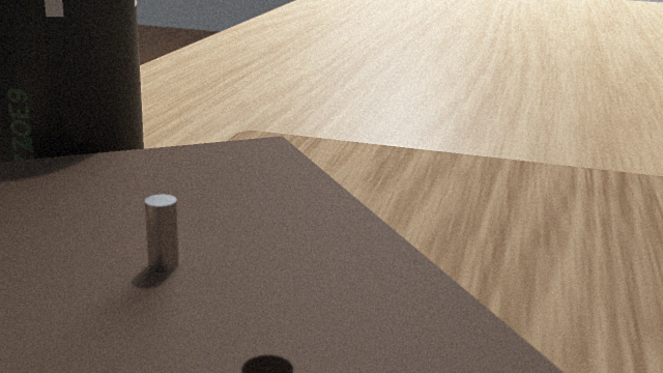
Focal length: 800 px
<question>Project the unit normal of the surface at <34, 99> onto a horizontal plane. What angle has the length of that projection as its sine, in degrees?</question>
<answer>90</answer>
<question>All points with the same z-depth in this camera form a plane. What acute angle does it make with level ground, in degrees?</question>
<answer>69</answer>
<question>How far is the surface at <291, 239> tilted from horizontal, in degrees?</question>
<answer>0</answer>
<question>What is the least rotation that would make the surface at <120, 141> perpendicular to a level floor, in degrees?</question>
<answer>0</answer>
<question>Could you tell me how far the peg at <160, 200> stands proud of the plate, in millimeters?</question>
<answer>21</answer>
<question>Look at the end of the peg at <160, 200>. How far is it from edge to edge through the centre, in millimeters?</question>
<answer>9</answer>
